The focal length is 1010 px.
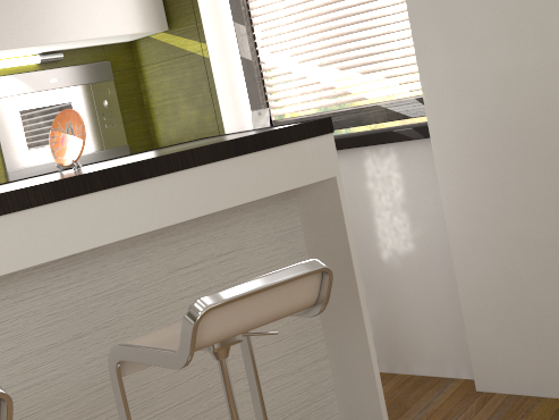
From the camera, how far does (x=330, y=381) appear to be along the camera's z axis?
352cm

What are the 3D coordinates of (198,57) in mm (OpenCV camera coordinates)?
(-370, -702, 4648)

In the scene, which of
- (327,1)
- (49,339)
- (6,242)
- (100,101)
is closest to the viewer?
(6,242)

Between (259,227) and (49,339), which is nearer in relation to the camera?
(49,339)

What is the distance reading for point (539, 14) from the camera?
3.25 metres

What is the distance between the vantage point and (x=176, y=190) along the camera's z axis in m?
2.85

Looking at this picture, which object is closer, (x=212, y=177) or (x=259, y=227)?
(x=212, y=177)

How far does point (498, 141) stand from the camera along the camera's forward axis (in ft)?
11.4

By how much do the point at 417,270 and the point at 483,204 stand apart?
1.75ft

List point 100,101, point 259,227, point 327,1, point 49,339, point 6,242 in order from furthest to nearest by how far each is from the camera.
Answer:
point 100,101 → point 327,1 → point 259,227 → point 49,339 → point 6,242

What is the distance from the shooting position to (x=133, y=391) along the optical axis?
9.71ft

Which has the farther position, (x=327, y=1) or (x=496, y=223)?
(x=327, y=1)

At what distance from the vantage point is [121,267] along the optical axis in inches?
116

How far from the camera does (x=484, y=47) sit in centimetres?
342

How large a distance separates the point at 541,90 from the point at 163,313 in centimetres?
143

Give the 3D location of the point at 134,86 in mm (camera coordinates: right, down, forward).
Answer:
(-715, -607, 4987)

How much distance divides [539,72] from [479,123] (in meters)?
0.30

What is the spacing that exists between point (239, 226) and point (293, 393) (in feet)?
1.99

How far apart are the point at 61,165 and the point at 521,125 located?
1524 mm

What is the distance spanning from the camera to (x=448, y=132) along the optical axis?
3.61m

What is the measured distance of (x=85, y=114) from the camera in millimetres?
4772

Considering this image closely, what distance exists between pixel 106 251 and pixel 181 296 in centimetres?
31

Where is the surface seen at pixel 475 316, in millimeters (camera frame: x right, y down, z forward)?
(727, 393, 3704)
